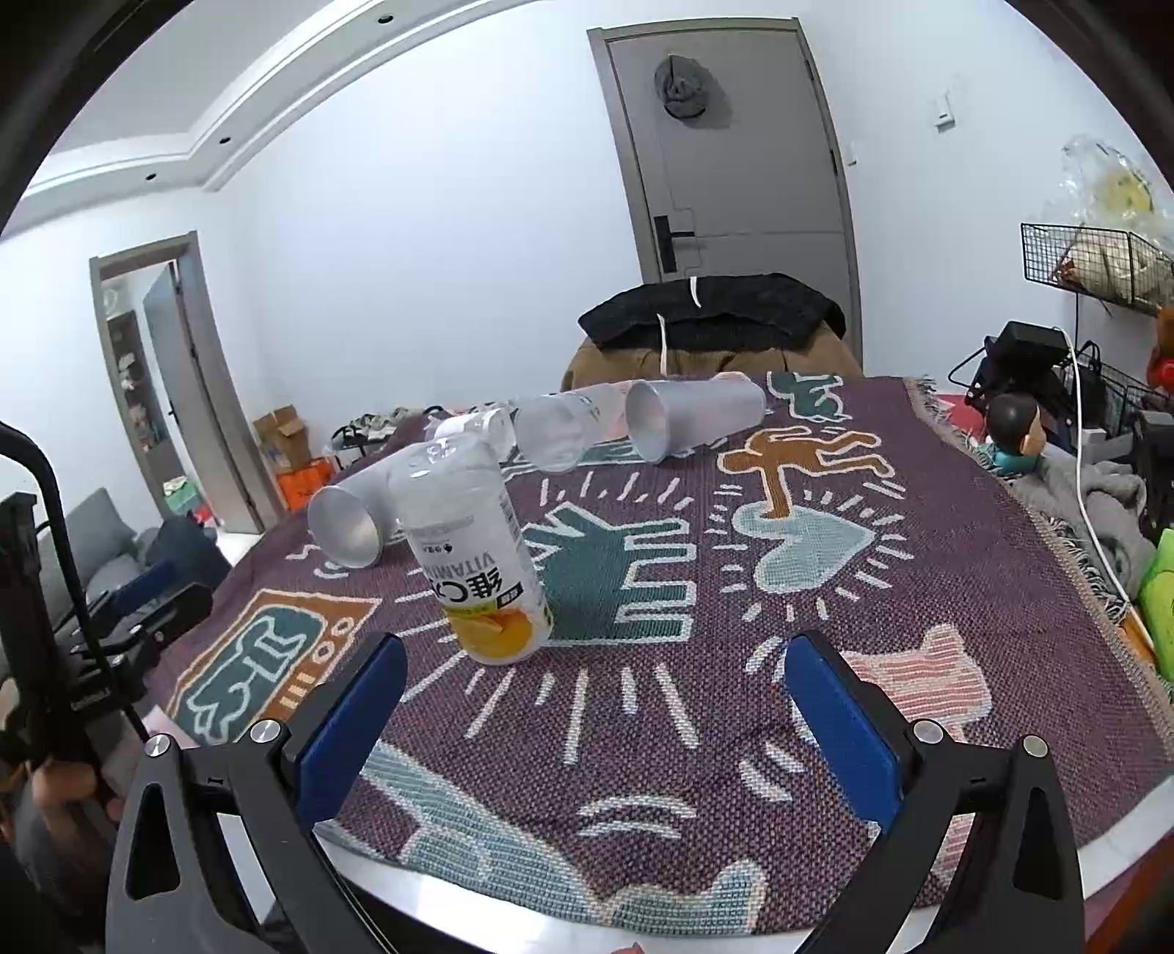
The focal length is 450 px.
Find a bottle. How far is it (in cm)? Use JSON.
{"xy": [446, 485], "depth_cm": 21.1}
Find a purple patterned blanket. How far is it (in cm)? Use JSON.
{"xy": [637, 776], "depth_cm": 18.2}
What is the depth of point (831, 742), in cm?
7.8
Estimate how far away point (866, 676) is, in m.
0.189
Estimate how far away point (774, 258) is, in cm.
149.0
